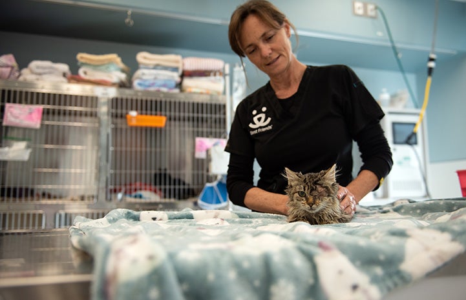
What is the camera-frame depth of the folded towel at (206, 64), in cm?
251.6
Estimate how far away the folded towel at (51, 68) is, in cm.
227.7
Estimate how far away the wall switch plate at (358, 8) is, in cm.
274.6
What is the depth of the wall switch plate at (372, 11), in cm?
277.5
